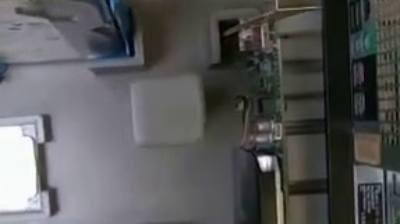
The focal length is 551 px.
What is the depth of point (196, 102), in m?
0.21
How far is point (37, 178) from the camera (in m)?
0.34
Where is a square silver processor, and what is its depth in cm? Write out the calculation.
Position in the image: (2, 167)
Edge pixels: (2, 118), (5, 212)
Apparent span = √((5 - 2)² + (212 - 118)²) = 94 px
Physical span ≈ 5.9 cm
Distance from the camera = focal length × physical span / apparent span = 551 × 5.9 / 94 = 34.6 cm
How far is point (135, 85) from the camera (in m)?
0.21
